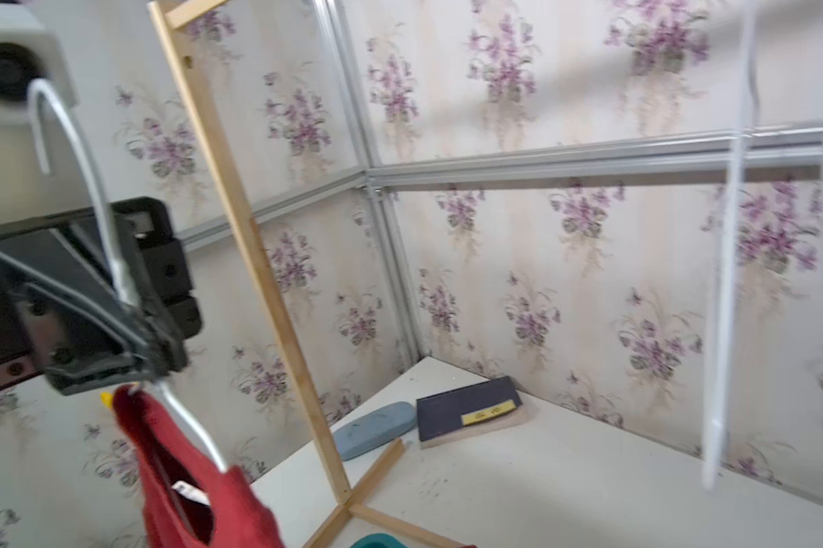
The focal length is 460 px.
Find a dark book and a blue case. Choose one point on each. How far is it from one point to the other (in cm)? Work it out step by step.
Dark book: at (479, 408), depth ≈ 80.2 cm
Blue case: at (388, 422), depth ≈ 80.7 cm
Difference across the image ≈ 16.1 cm
Depth difference = 80.7 − 80.2 = 0.5 cm
Straight-line distance = √(difference across the image² + depth difference²) = √(16.1² + 0.5²) = 16.1 cm
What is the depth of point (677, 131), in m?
0.523
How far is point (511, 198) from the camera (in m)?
0.717
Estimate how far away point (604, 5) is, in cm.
51.8
